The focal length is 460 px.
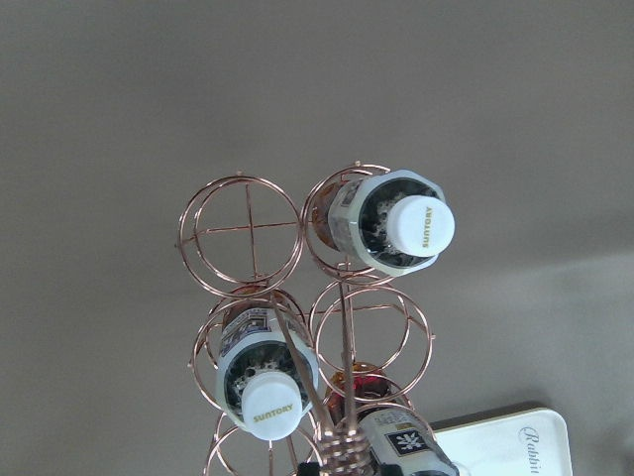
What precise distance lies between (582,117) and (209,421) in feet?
2.034

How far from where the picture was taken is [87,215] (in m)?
0.555

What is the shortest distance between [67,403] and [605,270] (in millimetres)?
724

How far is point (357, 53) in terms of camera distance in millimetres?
566

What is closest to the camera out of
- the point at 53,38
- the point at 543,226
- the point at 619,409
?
the point at 53,38

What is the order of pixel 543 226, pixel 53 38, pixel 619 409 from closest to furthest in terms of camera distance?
pixel 53 38 → pixel 543 226 → pixel 619 409

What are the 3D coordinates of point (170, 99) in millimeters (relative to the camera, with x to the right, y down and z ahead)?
(-177, -171, 557)

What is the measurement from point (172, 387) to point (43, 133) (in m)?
0.344

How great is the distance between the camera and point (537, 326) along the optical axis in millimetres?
620

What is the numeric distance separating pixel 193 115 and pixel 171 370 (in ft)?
1.049

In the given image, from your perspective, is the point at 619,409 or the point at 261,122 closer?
the point at 261,122

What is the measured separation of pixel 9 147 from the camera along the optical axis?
53.4cm

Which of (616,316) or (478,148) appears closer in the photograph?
(478,148)

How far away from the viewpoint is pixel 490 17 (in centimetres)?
57.0

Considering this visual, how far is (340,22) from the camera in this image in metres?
0.560

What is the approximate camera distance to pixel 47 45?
526 mm

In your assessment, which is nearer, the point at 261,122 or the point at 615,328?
the point at 261,122

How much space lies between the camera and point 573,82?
1.919ft

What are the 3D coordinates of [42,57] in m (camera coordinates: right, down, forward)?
(-0.316, -0.211, 0.527)

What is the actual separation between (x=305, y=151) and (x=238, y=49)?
0.478 feet

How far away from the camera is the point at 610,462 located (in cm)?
65.5

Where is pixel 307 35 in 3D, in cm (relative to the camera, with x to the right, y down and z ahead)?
(-1.2, -24.9, 55.9)

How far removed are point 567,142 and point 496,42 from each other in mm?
157
